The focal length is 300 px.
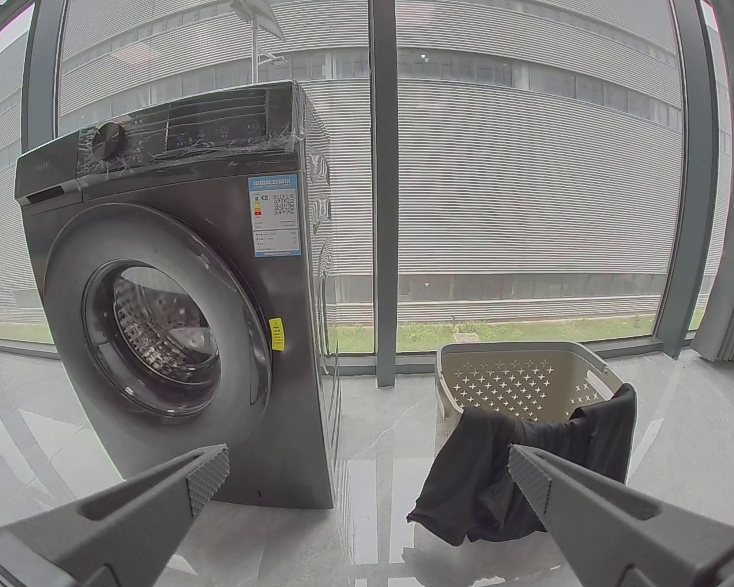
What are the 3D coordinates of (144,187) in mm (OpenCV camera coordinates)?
(-319, -154, 360)

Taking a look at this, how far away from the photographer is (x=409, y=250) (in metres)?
1.08

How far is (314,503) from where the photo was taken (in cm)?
58.8

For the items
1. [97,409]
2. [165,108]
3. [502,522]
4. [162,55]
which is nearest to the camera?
[165,108]

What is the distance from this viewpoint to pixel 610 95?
87.2 centimetres

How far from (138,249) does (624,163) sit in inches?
62.81

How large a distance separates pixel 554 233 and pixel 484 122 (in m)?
0.51

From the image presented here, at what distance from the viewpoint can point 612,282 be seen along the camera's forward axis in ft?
3.72

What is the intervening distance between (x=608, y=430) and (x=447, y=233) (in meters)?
0.80

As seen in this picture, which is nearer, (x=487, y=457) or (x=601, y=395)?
(x=487, y=457)

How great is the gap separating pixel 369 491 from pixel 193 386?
48.4 cm

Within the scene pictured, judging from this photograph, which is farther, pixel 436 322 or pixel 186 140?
pixel 436 322

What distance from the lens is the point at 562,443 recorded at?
1.403 ft

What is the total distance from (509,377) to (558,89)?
41.12 inches

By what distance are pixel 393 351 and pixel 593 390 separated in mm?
631

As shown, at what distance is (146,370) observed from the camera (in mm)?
543

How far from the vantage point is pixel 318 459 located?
0.54 meters

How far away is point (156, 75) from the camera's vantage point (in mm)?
824

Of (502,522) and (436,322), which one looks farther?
(436,322)

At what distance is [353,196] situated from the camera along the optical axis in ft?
3.24

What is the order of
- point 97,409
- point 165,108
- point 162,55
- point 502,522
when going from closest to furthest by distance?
point 165,108
point 502,522
point 97,409
point 162,55

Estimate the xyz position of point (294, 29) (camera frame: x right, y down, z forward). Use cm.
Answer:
(-24.2, -90.0, 80.7)

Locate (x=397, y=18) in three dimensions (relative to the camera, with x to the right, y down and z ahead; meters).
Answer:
(0.107, -0.925, 0.797)
